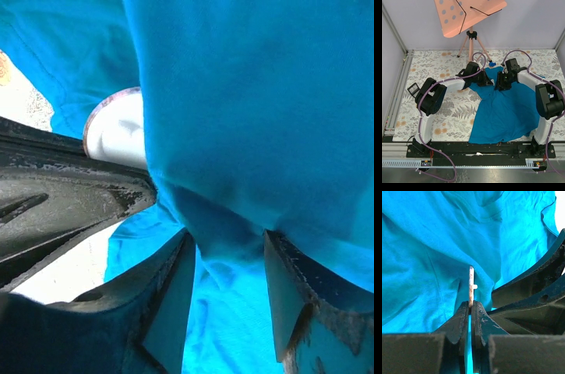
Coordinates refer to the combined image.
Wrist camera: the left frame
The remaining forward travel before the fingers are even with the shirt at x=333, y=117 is 0.02 meters.
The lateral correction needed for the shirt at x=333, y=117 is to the right.
